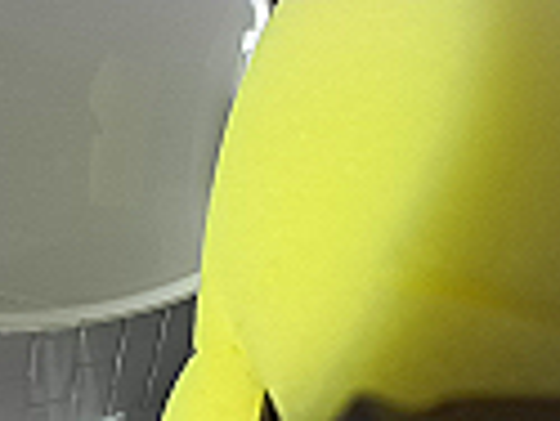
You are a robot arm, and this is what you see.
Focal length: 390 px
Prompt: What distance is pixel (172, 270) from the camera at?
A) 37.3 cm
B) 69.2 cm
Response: A) 37.3 cm

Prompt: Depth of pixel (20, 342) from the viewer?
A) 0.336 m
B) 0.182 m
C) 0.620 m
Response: C) 0.620 m

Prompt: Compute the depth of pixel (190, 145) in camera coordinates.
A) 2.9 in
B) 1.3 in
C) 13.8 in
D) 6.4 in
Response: C) 13.8 in

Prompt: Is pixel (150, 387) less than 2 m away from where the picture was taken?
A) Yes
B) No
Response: A) Yes

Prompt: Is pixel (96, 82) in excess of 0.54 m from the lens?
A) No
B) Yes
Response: A) No

